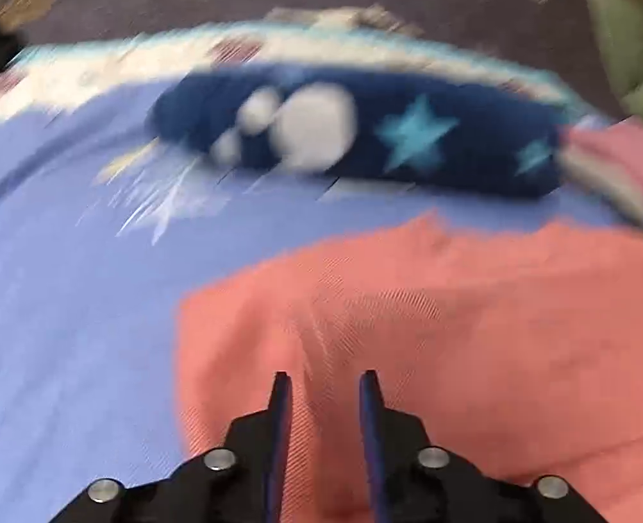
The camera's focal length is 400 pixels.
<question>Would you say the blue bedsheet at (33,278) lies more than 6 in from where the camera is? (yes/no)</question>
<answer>yes</answer>
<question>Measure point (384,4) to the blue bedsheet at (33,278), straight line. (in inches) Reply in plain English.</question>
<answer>About 34.1 in apart.</answer>
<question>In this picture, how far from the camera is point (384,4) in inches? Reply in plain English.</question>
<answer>Close to 30.1 in.</answer>
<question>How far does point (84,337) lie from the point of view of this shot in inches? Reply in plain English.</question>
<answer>Maybe 8.2 in.</answer>
